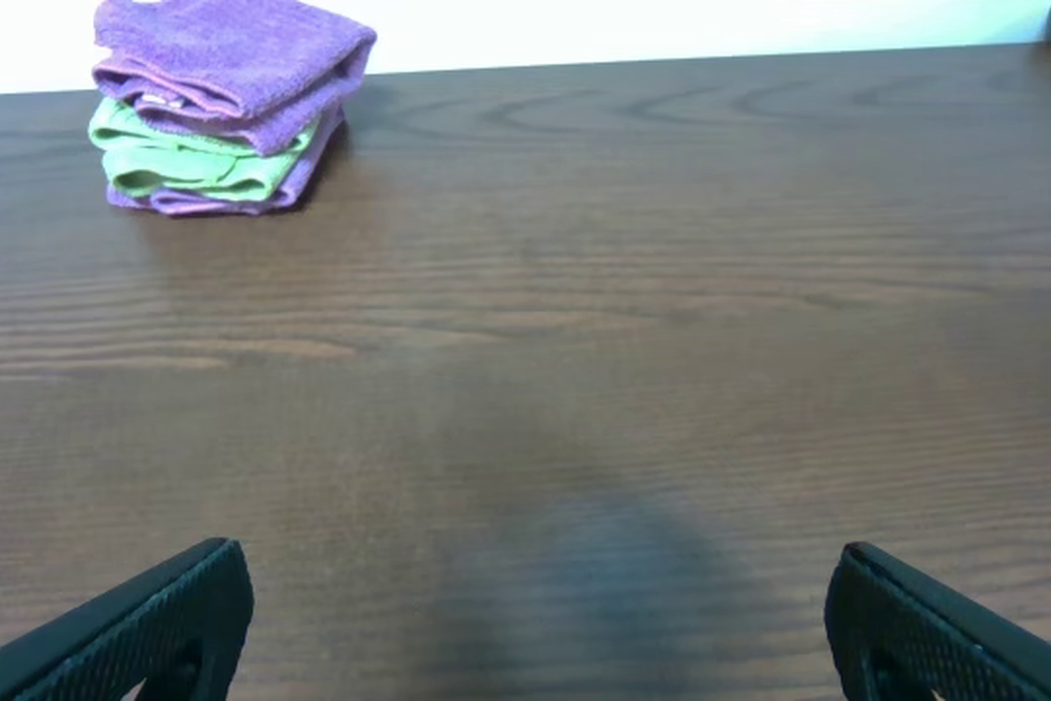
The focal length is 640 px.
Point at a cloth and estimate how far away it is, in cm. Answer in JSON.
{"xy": [224, 67], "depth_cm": 37.0}
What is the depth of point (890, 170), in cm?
44.4
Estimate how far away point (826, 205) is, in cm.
41.2
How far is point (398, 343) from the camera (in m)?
0.32
